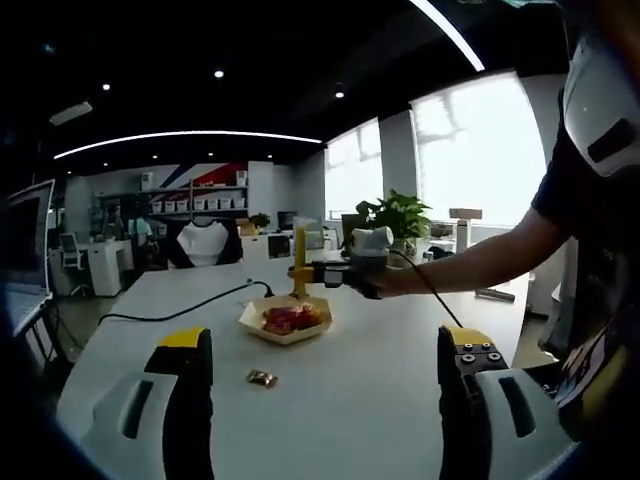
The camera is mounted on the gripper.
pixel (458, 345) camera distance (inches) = 3.0
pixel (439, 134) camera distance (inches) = 83.9
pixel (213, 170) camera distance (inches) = 177.5
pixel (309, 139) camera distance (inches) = 148.7
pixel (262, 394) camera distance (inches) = 8.7
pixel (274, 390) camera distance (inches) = 9.1
